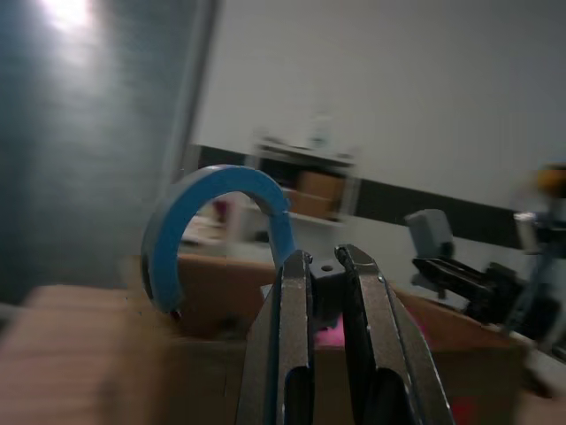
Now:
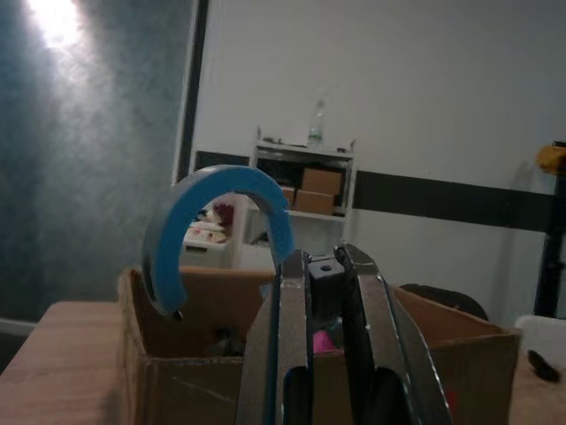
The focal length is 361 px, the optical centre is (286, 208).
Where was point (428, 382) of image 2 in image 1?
on the gripper
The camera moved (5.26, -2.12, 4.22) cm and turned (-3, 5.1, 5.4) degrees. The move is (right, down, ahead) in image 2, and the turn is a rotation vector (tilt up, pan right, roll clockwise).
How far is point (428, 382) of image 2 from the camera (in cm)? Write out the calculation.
Same point in image 1: it moves with the camera, so can't triangulate
Depth ≈ 6.3 cm
